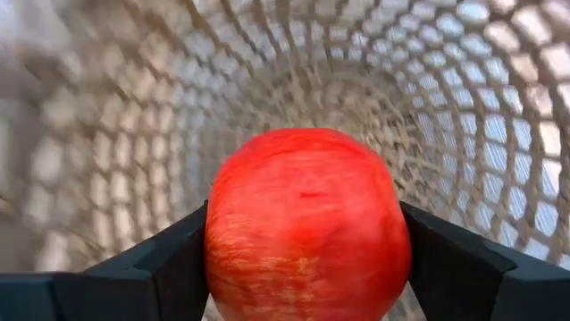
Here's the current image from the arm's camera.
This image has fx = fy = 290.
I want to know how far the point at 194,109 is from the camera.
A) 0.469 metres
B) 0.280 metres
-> B) 0.280 metres
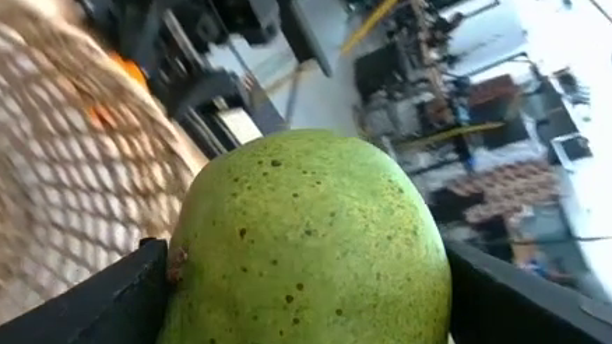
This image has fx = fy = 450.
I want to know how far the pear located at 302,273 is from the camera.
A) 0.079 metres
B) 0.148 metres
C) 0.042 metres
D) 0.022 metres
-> A) 0.079 metres
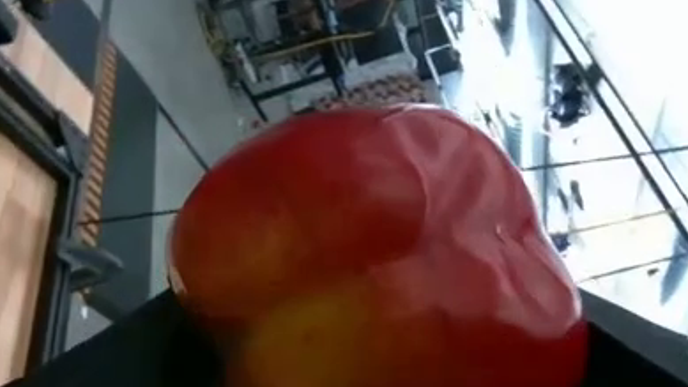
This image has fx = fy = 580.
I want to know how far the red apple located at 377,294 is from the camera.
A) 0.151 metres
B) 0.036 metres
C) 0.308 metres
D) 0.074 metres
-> D) 0.074 metres
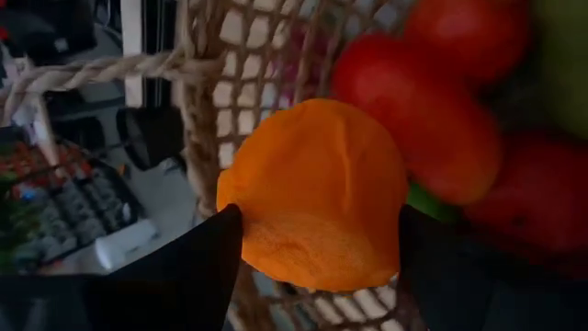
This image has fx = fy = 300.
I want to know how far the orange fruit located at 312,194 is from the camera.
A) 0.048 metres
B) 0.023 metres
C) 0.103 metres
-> C) 0.103 metres
